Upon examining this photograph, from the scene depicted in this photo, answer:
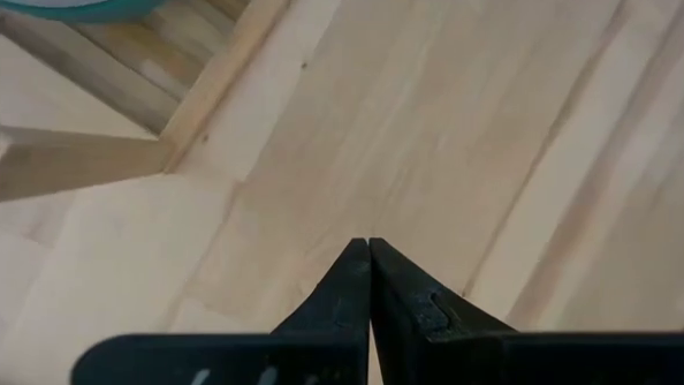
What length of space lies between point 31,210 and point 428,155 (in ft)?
0.894

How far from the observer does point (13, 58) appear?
22.3 cm

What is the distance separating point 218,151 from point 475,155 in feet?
0.622

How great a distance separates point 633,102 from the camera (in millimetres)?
310

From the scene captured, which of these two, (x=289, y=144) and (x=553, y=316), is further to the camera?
(x=553, y=316)

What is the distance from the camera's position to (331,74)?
263mm

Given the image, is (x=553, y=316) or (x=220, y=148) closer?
(x=220, y=148)

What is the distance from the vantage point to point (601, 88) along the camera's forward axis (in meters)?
0.303

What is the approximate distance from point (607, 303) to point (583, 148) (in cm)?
13.7

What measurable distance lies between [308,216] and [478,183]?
0.134m

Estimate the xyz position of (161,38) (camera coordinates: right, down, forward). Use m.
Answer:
(-0.116, -0.099, 0.237)

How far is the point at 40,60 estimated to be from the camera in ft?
0.744

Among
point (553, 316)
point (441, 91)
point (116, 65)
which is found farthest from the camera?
point (553, 316)

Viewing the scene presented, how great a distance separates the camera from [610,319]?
1.064ft

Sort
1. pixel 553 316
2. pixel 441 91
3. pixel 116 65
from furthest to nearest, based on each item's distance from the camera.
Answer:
pixel 553 316
pixel 441 91
pixel 116 65

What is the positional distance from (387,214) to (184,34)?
185 millimetres

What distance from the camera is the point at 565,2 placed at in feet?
0.954

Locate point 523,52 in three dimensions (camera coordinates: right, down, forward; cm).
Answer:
(13.9, -10.8, 28.8)

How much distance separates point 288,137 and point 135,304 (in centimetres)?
15.6

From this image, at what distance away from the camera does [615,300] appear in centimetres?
32.4

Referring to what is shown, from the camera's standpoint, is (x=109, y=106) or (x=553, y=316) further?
(x=553, y=316)

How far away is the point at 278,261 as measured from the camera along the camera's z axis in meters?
0.266

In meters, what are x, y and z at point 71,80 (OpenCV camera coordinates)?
(-0.171, -0.071, 0.231)
